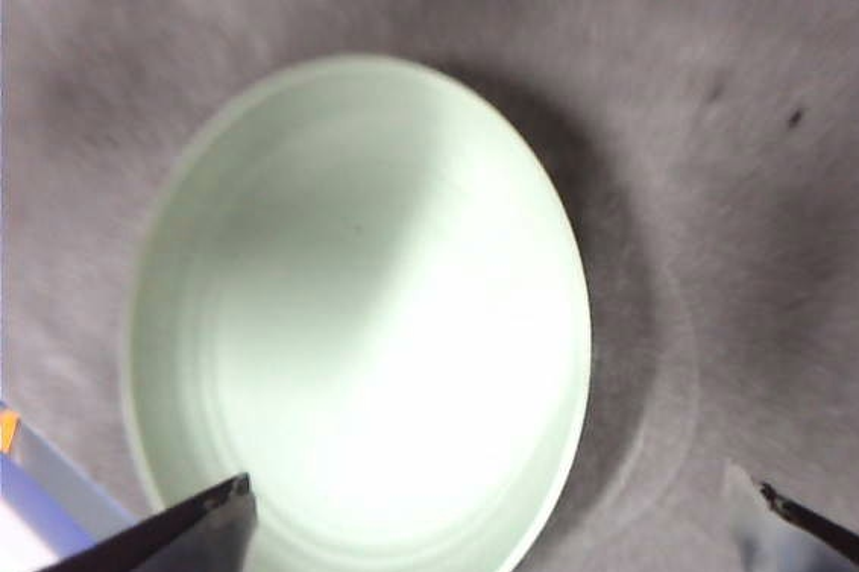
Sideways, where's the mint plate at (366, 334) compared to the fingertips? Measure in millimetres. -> 48 mm left
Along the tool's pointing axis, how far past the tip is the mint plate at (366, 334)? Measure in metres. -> 0.121 m
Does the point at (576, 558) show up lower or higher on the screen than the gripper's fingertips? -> lower
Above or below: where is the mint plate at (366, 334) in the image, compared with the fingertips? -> above
